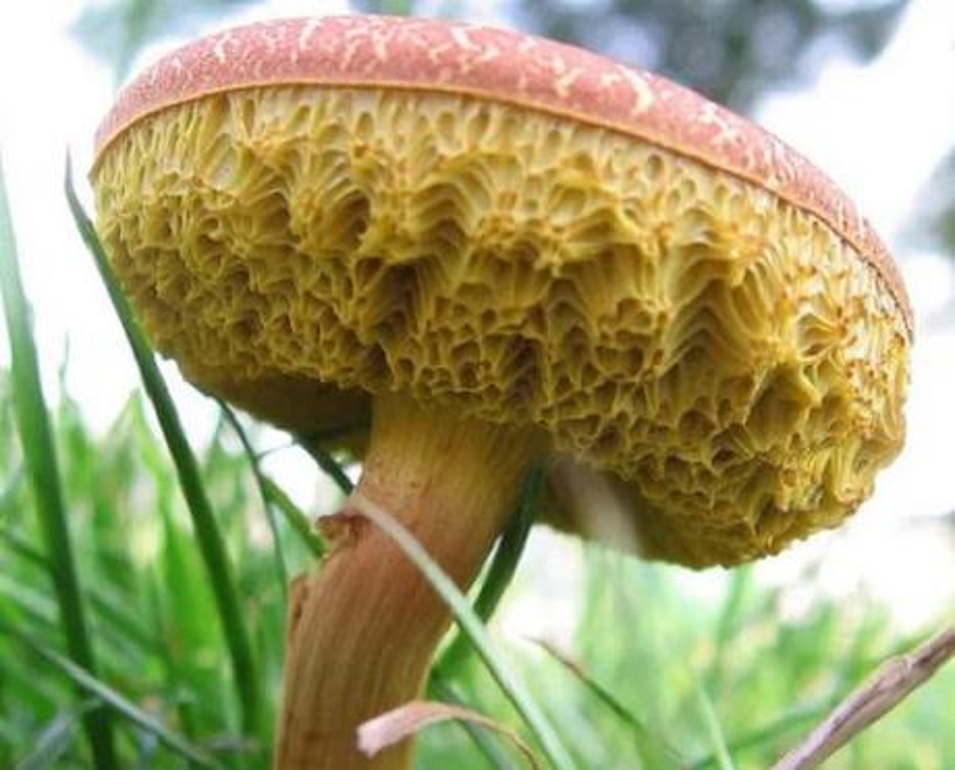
In this picture, how far from the camera is the mushroom cap at (515,266)?
=> That's 12.7 centimeters.
From this vantage point, how far off is the reddish mushroom cap at (501,79)?
=> The camera is 12.1 centimeters from the reddish mushroom cap at (501,79).
Of the two, the green grass blade at (187,480) and pixel (482,285), which is closest to the camera?
=> Pixel (482,285) is closest.
Estimate the distance from the camera to pixel (800,463).
=> 14.3 centimeters, roughly.
